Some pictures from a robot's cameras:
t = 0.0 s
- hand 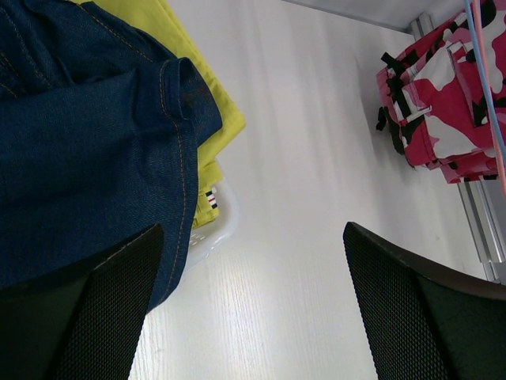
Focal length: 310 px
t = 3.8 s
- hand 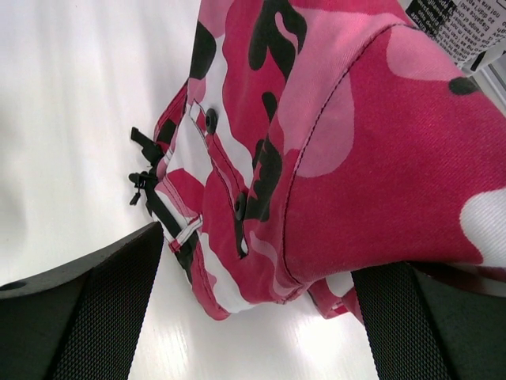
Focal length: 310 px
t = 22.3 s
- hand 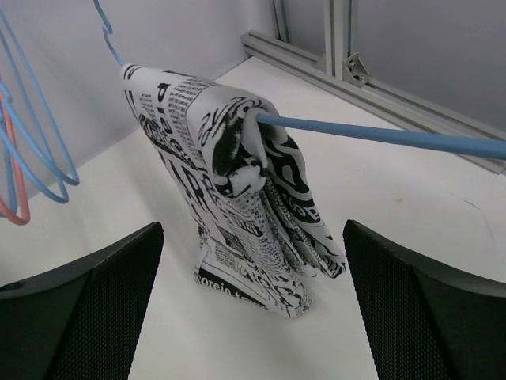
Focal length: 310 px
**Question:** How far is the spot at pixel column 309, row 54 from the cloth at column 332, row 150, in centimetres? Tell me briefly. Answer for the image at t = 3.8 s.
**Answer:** About 4.3 centimetres, straight-line.

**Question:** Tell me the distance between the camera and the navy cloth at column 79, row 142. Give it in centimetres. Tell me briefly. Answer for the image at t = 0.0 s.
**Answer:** 26.6 centimetres or so.

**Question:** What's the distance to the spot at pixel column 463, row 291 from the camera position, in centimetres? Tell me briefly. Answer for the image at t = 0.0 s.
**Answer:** Close to 6.7 centimetres.

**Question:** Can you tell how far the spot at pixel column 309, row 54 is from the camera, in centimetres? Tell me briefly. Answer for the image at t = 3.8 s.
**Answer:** 12.2 centimetres.

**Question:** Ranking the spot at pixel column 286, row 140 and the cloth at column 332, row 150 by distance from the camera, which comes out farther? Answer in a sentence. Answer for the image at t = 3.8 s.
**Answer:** The spot at pixel column 286, row 140 is the farther one.

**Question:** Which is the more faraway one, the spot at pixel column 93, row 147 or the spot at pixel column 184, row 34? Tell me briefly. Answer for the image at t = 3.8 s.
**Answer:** The spot at pixel column 184, row 34 is further away.

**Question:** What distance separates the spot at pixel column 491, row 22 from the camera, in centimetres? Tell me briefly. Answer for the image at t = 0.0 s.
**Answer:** It's roughly 44.4 centimetres from the lens.

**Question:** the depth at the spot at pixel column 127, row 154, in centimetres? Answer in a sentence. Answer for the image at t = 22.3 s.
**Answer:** The camera is 64.6 centimetres from the spot at pixel column 127, row 154.

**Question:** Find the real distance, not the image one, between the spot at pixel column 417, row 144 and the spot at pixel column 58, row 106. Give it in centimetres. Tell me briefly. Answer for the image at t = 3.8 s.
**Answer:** About 39.3 centimetres.

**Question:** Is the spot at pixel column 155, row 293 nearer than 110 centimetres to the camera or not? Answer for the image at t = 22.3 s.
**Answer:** Yes

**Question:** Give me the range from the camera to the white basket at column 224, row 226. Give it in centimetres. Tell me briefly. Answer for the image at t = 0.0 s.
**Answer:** I'd estimate 33.8 centimetres.

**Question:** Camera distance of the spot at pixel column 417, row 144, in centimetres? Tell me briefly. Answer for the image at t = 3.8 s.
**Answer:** 8.6 centimetres.

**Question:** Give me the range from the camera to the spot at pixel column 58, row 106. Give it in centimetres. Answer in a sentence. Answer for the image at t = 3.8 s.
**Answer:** The camera is 35.5 centimetres from the spot at pixel column 58, row 106.

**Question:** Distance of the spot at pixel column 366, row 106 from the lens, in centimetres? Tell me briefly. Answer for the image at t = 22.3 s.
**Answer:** Roughly 54.7 centimetres from the viewpoint.

